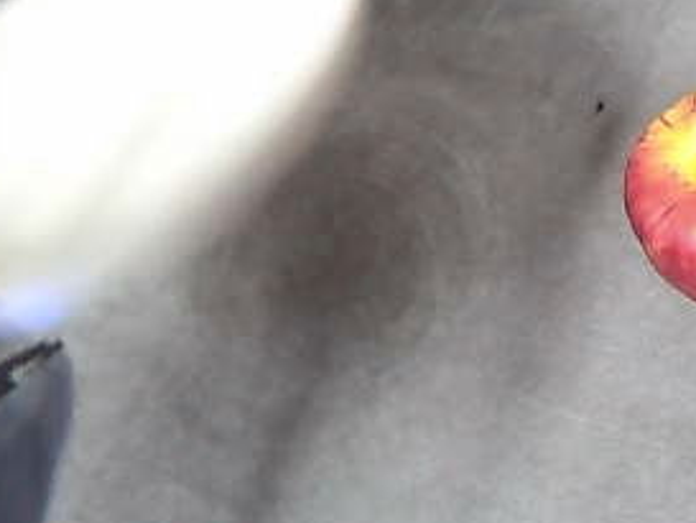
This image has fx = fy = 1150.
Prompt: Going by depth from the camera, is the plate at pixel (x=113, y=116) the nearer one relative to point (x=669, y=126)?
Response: Nope.

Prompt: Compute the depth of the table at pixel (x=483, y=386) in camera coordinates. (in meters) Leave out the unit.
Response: 0.424

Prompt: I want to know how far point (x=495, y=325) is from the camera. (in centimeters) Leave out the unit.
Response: 43.1

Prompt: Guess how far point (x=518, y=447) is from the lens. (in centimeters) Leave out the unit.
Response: 40.9

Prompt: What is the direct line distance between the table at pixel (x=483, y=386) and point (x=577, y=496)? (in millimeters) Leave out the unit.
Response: 53

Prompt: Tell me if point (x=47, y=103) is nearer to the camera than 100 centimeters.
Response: Yep.

